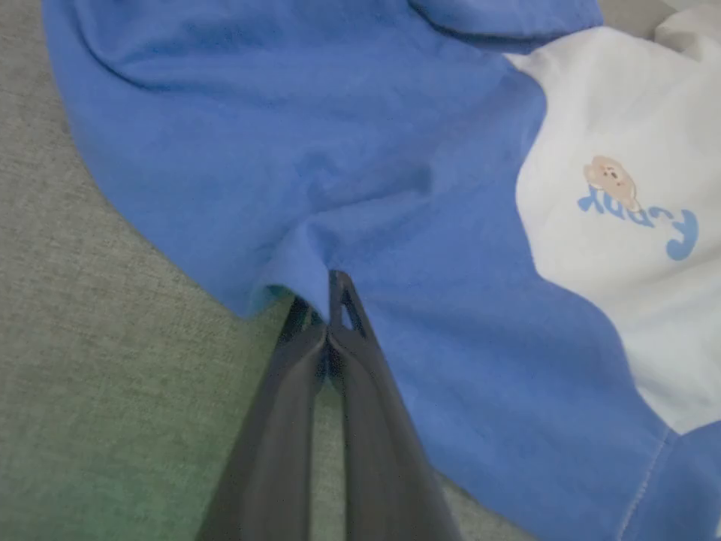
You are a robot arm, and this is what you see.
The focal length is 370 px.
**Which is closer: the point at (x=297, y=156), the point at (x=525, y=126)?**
The point at (x=297, y=156)

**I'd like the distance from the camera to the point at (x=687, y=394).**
About 152 mm

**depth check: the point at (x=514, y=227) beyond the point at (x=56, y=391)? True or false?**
True

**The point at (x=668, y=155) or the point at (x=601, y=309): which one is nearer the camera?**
The point at (x=601, y=309)

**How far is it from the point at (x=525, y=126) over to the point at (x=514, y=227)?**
About 41 mm

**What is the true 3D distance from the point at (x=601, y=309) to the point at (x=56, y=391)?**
About 182 mm

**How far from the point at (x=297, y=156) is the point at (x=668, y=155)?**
About 176 mm

